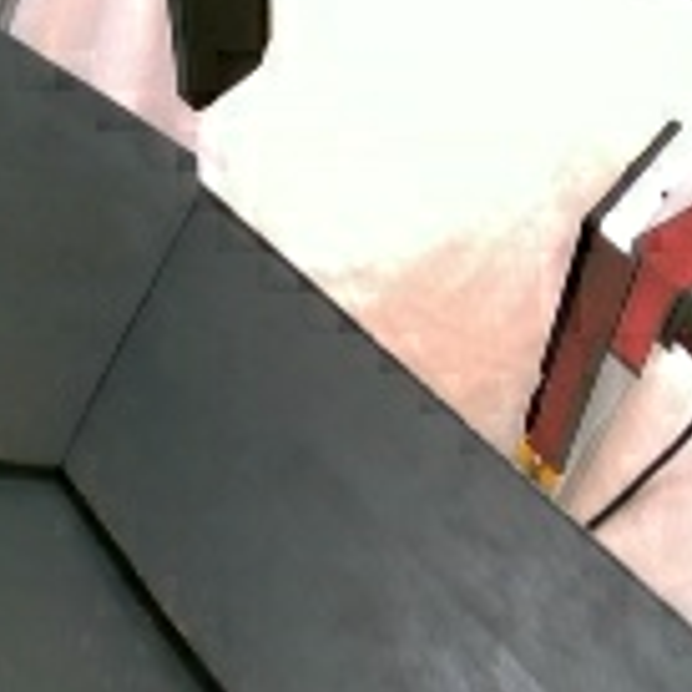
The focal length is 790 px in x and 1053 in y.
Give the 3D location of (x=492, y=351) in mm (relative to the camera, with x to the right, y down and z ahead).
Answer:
(105, 3, 576)

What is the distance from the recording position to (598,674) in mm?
410

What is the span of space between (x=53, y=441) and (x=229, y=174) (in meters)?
0.30

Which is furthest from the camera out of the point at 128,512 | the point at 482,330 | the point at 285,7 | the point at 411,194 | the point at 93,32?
the point at 93,32

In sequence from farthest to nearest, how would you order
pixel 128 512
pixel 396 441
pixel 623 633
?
pixel 396 441 → pixel 128 512 → pixel 623 633

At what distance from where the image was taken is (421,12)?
654mm

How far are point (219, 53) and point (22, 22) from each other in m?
0.88

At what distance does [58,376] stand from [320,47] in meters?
0.34

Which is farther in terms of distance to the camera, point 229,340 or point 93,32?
point 93,32

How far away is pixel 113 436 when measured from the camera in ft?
1.61

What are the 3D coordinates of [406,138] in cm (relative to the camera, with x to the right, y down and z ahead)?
(4.8, -12.4, 63.8)

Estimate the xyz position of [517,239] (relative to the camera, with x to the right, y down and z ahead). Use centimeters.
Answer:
(12.4, -5.7, 58.0)

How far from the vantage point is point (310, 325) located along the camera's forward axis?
54.6 centimetres

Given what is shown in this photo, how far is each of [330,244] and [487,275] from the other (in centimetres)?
13.6

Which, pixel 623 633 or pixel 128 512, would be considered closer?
pixel 623 633

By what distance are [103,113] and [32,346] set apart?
0.15 m

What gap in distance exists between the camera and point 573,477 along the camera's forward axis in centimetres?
55.5

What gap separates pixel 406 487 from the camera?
1.551ft

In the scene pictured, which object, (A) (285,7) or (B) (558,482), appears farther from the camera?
(A) (285,7)

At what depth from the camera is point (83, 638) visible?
0.38 m

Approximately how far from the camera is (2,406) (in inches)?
17.59

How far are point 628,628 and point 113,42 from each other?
709 millimetres

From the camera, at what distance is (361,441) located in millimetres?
492
